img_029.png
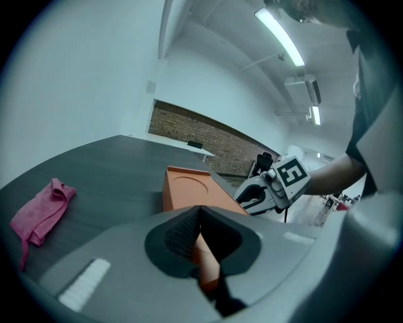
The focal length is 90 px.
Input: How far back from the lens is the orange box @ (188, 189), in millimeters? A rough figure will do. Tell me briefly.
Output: Looks like 188 mm.
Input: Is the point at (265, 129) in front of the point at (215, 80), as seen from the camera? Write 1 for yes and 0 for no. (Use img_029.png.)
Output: 0
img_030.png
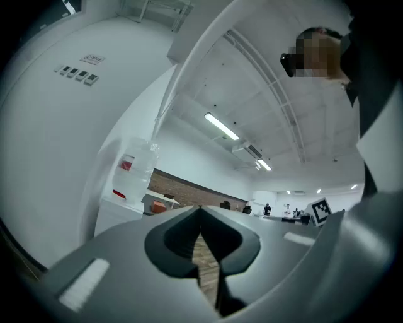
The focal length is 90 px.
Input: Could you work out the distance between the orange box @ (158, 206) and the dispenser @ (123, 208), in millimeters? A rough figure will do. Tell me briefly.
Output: About 485 mm apart.
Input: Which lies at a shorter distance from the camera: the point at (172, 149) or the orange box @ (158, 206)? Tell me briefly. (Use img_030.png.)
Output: The orange box @ (158, 206), it seems.
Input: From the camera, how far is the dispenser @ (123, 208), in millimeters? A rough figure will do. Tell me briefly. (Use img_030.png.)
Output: I'd say 437 mm.
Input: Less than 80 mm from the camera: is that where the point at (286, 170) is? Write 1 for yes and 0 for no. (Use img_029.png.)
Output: 0
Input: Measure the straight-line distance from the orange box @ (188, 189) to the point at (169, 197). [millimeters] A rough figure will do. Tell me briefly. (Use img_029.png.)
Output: Roughly 43 mm.
